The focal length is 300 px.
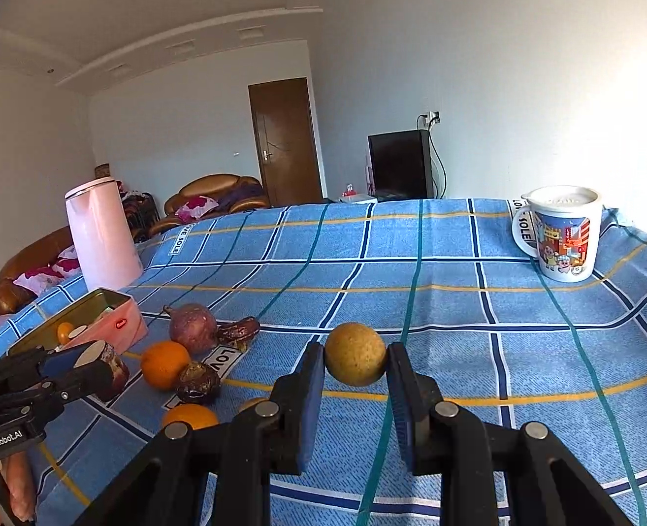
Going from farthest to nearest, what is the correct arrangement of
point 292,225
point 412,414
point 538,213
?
point 292,225 → point 538,213 → point 412,414

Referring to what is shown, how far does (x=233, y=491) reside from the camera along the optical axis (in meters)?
0.05

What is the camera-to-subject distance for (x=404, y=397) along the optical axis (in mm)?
82

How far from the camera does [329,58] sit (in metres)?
3.05

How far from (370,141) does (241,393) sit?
7.220 feet

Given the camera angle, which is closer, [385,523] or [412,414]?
[412,414]

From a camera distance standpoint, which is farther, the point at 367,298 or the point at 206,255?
the point at 206,255

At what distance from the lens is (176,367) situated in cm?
21.8

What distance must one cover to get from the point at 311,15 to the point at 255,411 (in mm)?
4291

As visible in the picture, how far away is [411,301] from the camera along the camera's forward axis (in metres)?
0.29

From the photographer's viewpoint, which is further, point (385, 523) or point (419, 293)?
point (419, 293)

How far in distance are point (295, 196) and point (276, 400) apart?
4646 millimetres

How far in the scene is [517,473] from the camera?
52 mm

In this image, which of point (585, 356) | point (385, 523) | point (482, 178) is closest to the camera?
point (385, 523)

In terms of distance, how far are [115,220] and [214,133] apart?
13.360 feet

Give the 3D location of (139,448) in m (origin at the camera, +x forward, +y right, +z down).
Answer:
(0.160, -0.139, 0.132)

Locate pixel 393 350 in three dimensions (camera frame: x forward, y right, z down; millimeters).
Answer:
(107, 26, 33)

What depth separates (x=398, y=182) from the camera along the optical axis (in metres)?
1.85

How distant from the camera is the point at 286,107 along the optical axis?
13.469ft

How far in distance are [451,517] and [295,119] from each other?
4.74 m

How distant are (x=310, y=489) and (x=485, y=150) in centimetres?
151.3

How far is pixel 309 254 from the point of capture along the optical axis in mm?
446

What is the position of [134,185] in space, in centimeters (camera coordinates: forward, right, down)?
(381.1, -286.3, -117.0)
